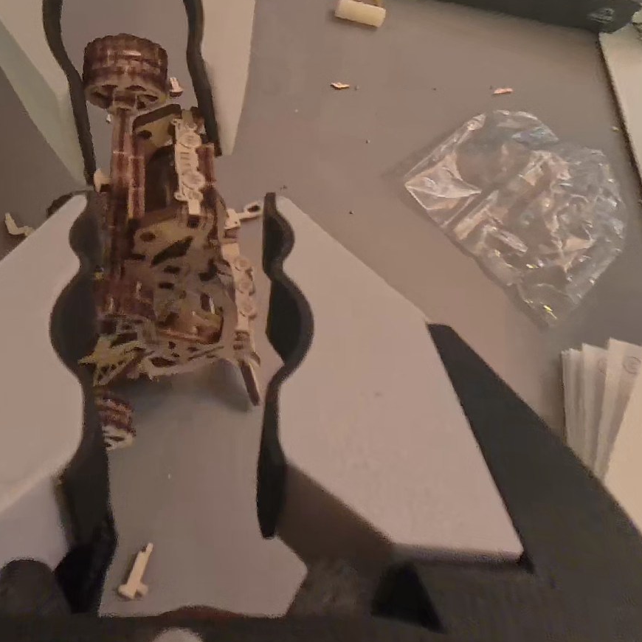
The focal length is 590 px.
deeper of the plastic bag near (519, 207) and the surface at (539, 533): the plastic bag near (519, 207)
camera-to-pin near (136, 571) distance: 19.1 cm
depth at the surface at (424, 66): 32.8 cm
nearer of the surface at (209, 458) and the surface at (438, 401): the surface at (438, 401)
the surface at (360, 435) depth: 8.0 cm
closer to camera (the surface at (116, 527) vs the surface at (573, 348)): the surface at (116, 527)
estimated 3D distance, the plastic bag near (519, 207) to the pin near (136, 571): 22.1 cm
